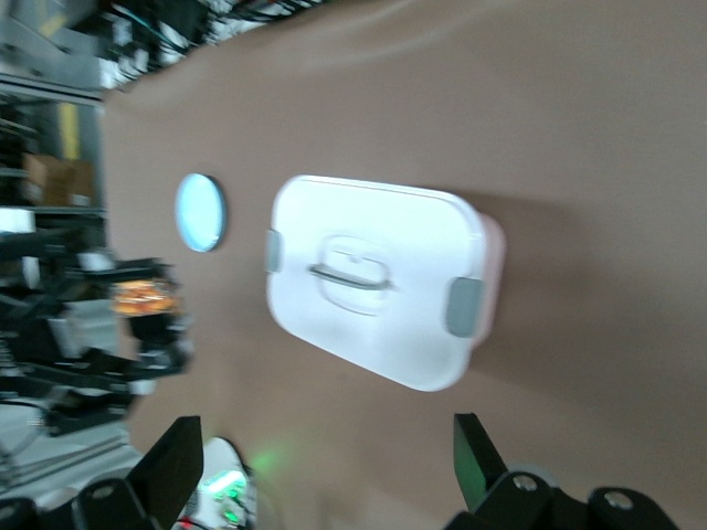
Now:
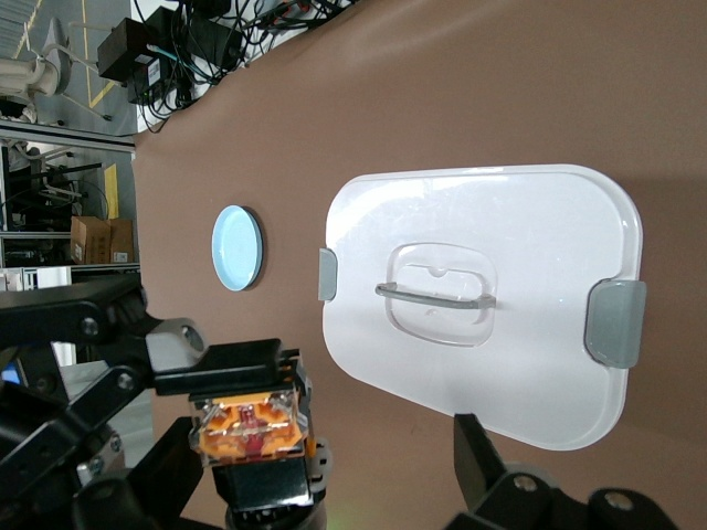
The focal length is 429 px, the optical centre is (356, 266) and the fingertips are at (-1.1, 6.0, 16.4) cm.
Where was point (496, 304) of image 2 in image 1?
[393, 287]
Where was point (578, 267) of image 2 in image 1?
[442, 267]
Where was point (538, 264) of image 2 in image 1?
[420, 261]
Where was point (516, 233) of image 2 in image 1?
[408, 237]
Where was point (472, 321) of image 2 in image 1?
[377, 298]
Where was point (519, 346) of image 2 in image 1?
[405, 318]
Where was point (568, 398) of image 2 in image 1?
[432, 356]
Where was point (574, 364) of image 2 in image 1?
[436, 334]
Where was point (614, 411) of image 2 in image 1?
[459, 366]
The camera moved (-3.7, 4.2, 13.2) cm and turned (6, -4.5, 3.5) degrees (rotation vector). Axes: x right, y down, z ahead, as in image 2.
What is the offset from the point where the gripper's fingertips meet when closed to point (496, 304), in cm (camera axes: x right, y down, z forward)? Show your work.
Same point in image 1: (393, 287)
Lens distortion: small
With the camera's turn undone = (393, 287) rotated by (-6, 4.5, -3.5) degrees = (430, 329)
Parallax in x = 430 − 496 = -66 px
Pixels from centre = 430 − 356 = 74 px
Depth = (focal length × move right − pixels from centre × move ahead) ÷ parallax = (429 × (-3.7) − 74 × 13.2) ÷ (-66) = (-1587.3 − 976.8) ÷ (-66) = -2564.1 ÷ (-66) = 38.9 cm
Right of the camera = (x − centre x) × depth ÷ focal length = (496 − 356) × 38.9 ÷ 429 = 12.7 cm
Down from the camera = (y − centre y) × depth ÷ focal length = (304 − 266) × 38.9 ÷ 429 = 3.4 cm
Offset = (right, down, depth) − fingertips = (12.7, 3.4, 38.9) − (-1.1, 6.0, 16.4) = (13.8, -2.6, 22.5) cm
Between the fingers? no
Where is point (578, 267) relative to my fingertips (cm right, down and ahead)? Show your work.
Same point in image 1: (442, 267)
Lens distortion: small
With the camera's turn undone = (442, 267) rotated by (-6, 4.5, -3.5) degrees = (480, 306)
Parallax in x = 480 − 578 = -98 px
Pixels from centre = 480 − 356 = 124 px
Depth = (focal length × move right − pixels from centre × move ahead) ÷ parallax = (429 × (-3.7) − 124 × 13.2) ÷ (-98) = (-1587.3 − 1636.8) ÷ (-98) = -3224.1 ÷ (-98) = 32.9 cm
Right of the camera = (x − centre x) × depth ÷ focal length = (578 − 356) × 32.9 ÷ 429 = 17.0 cm
Down from the camera = (y − centre y) × depth ÷ focal length = (267 − 266) × 32.9 ÷ 429 = 0.1 cm
Offset = (right, down, depth) − fingertips = (17.0, 0.1, 32.9) − (-1.1, 6.0, 16.4) = (18.1, -5.9, 16.5) cm
Between the fingers? no
